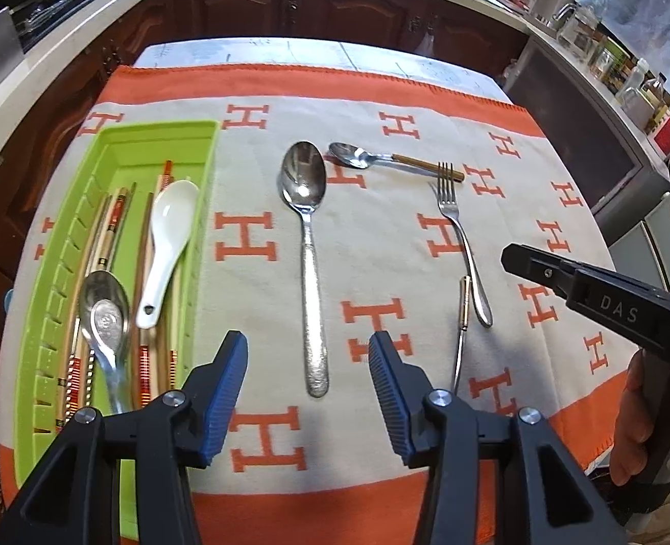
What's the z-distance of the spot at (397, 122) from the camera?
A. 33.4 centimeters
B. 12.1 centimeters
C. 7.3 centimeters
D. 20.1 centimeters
A
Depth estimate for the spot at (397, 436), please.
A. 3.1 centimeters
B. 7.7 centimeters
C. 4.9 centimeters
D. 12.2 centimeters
B
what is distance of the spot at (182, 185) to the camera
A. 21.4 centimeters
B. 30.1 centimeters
A
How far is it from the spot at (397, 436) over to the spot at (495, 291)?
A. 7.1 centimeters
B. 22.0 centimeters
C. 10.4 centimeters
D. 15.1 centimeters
B
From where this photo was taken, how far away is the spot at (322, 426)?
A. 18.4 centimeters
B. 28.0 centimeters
A
